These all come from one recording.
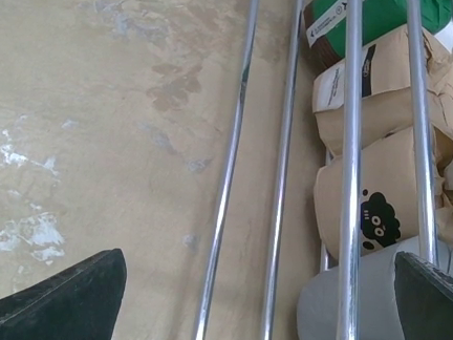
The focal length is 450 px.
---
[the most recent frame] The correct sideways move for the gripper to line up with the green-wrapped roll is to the right.
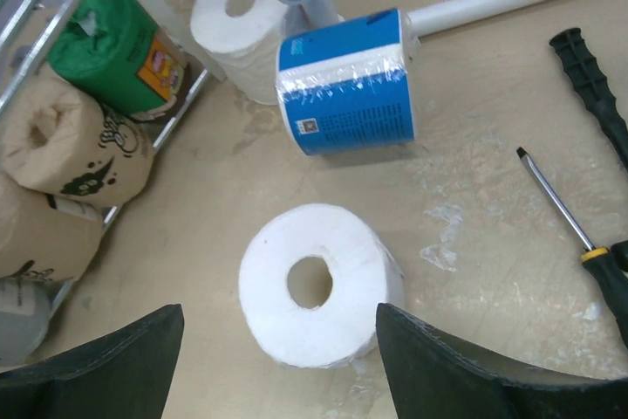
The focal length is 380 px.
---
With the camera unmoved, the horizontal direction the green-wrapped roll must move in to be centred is right.
